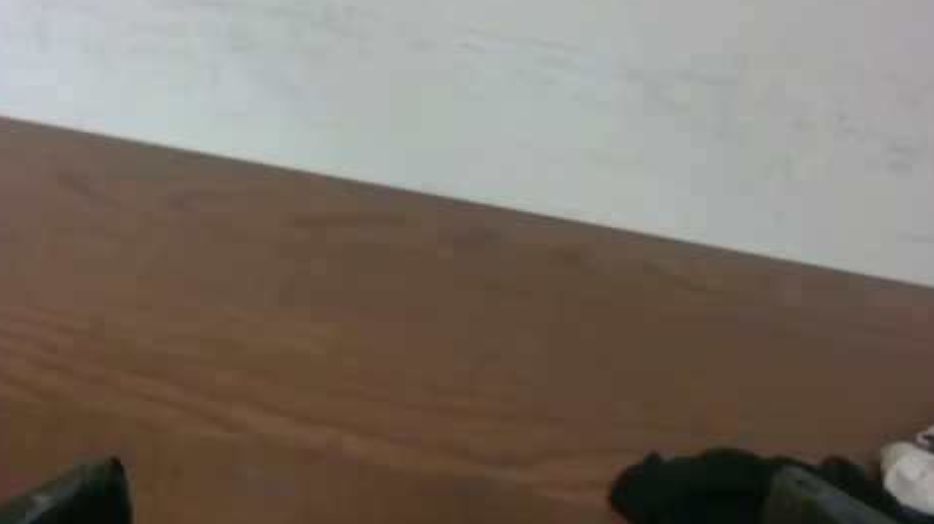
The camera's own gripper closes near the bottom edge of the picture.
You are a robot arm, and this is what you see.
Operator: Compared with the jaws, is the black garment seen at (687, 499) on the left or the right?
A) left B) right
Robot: B
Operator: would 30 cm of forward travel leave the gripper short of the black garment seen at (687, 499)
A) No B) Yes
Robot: A
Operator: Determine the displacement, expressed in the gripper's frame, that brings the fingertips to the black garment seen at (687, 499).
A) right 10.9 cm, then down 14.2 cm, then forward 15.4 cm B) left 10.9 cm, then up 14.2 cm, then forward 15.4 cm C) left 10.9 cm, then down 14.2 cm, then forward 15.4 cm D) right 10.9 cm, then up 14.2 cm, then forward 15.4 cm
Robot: A
